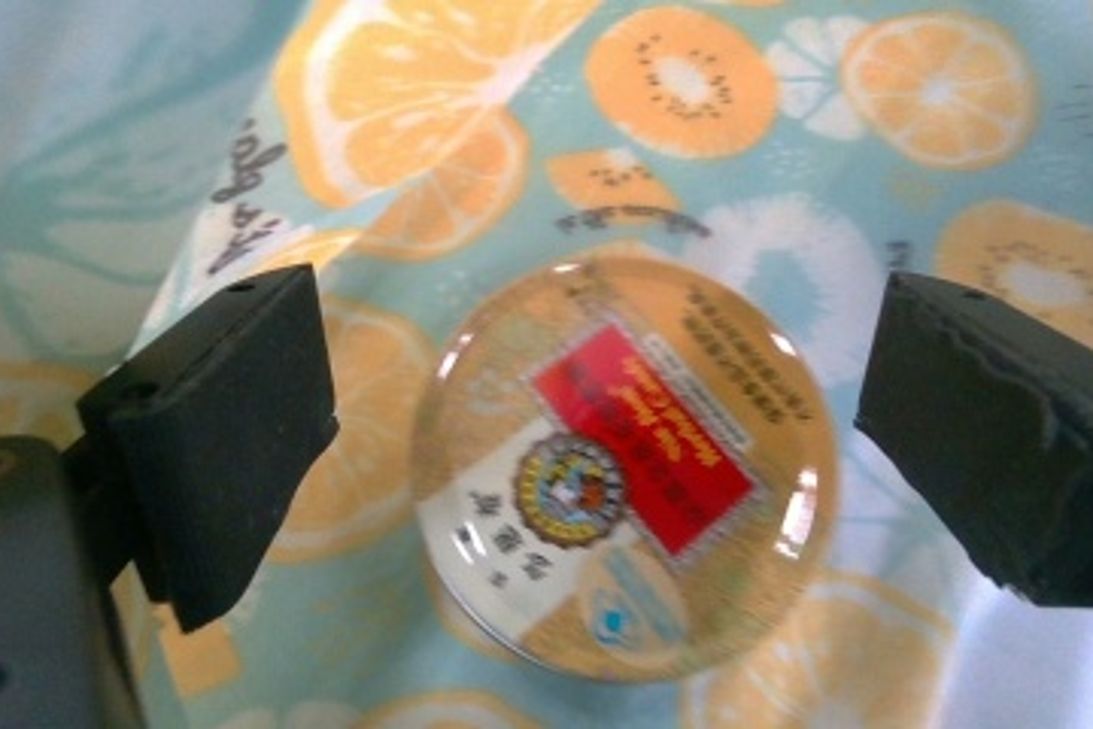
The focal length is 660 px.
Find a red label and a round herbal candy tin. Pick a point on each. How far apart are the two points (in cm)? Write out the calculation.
Red label: at (611, 402), depth ≈ 11.0 cm
Round herbal candy tin: at (626, 478), depth ≈ 10.5 cm
Gap across the image ≈ 1.2 cm
Depth gap = 11.0 − 10.5 = 0.5 cm
Straight-line distance = √(gap across the image² + depth gap²) = √(1.2² + 0.5²) = 1.3 cm
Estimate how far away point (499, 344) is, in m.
0.113
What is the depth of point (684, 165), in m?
0.156
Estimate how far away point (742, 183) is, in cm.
15.5
